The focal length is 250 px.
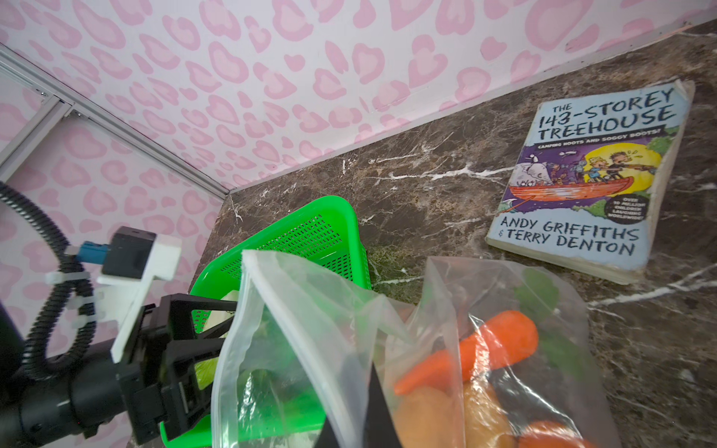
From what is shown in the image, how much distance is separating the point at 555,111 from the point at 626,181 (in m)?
0.122

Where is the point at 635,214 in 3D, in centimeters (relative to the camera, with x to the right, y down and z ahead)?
(25.7, -1.0, 23.1)

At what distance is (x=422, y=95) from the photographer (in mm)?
467

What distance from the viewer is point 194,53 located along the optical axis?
467 millimetres

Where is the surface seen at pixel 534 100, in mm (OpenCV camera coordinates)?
(262, -172, 368)

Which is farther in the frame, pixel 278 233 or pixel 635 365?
pixel 278 233

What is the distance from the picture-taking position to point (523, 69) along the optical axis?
1.319 feet

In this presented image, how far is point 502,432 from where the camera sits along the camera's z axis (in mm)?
175

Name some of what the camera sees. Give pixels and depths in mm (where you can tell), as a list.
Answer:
- carrot (500, 345)
- paperback book (582, 186): 267 mm

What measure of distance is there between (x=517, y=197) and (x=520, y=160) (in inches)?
2.04

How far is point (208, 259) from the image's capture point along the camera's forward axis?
0.699 meters

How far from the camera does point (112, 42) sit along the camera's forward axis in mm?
472

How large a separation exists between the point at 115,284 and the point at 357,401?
0.710 ft

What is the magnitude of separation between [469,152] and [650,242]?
226 mm

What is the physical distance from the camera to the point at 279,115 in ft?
1.834

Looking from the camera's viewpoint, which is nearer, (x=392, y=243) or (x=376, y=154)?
(x=392, y=243)

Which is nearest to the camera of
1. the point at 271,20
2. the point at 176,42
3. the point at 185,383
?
the point at 185,383

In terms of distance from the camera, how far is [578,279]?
0.847ft
